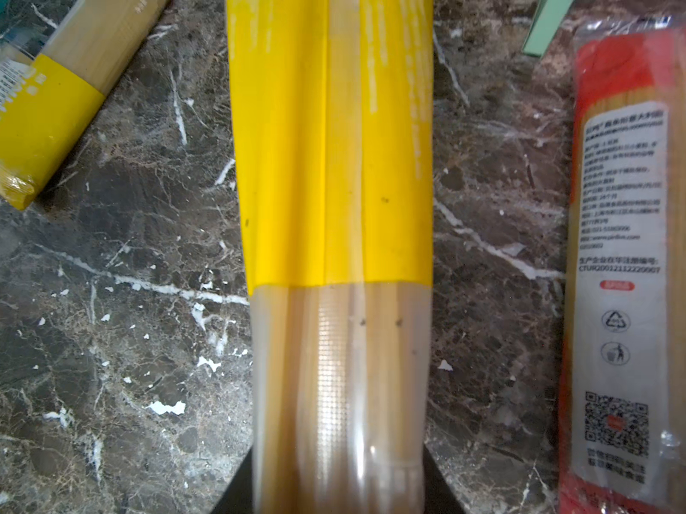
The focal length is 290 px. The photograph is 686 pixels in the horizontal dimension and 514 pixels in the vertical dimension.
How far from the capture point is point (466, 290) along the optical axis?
0.191 metres

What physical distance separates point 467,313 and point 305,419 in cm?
15.0

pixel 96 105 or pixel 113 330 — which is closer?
pixel 113 330

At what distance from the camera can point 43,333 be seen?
24.7 centimetres

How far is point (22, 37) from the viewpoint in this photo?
302mm

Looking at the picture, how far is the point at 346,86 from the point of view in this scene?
0.087 m

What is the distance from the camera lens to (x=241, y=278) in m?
0.223

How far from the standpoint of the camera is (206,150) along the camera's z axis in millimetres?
257

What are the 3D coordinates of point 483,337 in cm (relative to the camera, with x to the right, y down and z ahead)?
(8.8, 4.8, 18.3)

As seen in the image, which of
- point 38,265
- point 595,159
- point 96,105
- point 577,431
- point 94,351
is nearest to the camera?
point 577,431

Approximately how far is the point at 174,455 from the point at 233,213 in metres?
0.175

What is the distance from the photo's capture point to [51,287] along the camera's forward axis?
0.842 ft

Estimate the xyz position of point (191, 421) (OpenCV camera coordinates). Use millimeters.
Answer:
(-111, 113, 205)

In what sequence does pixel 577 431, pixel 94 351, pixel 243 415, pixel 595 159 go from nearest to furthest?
pixel 577 431 < pixel 595 159 < pixel 243 415 < pixel 94 351

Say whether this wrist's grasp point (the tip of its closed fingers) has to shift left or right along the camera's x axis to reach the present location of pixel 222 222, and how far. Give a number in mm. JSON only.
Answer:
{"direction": "left", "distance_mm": 97}

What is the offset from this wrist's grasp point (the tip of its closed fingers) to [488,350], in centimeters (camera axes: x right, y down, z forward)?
(9.4, 0.2, 8.8)

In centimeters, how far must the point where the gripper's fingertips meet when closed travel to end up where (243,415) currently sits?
13.6

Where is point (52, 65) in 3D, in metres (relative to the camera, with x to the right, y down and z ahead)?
(-0.279, -0.173, 0.276)

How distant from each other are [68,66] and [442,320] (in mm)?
401

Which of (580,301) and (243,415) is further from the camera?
(243,415)

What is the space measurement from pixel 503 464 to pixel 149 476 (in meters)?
0.239

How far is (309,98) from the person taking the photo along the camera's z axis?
0.288 ft

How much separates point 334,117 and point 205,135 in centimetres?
22.4

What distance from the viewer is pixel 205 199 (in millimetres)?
246

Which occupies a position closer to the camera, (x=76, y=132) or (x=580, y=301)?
(x=580, y=301)

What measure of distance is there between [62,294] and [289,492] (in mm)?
309

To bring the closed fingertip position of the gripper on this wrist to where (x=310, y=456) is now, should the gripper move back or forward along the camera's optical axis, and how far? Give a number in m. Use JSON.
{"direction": "back", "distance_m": 0.030}
